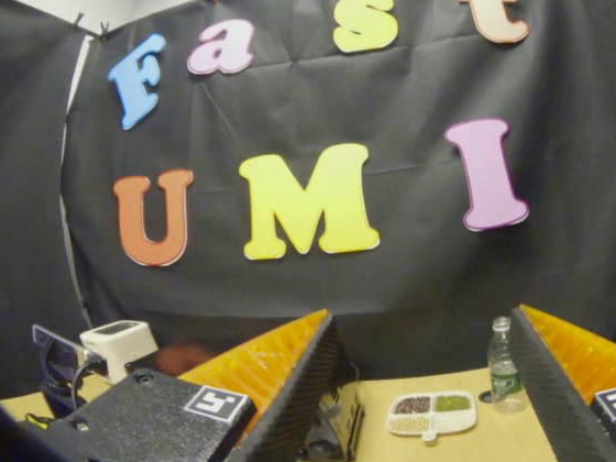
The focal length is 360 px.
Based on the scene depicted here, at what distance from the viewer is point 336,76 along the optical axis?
0.893 meters

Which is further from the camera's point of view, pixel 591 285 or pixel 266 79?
pixel 266 79

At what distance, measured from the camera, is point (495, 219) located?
0.767 meters

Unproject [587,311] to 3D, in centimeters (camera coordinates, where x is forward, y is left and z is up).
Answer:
(68.8, -68.4, -27.8)

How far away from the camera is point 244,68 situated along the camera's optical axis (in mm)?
977

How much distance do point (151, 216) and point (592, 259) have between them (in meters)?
1.227

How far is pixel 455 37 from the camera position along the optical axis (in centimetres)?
78.5

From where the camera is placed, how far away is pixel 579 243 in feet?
2.305

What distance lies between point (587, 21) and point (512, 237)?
0.779m

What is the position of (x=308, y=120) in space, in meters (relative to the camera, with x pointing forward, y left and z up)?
(0.922, 0.008, 0.333)

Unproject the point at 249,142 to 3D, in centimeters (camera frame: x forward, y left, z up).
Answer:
(96.8, 17.4, 27.0)

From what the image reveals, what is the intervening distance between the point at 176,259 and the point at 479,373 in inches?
33.45

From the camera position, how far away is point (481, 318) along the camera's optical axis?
78.9cm

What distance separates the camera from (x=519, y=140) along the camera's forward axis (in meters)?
0.736

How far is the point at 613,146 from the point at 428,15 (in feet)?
2.265

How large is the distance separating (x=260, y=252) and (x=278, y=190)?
0.189 meters

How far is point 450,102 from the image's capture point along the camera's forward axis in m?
0.801

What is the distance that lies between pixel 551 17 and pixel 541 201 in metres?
0.645

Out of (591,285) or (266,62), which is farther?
(266,62)

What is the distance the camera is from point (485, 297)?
78.6cm
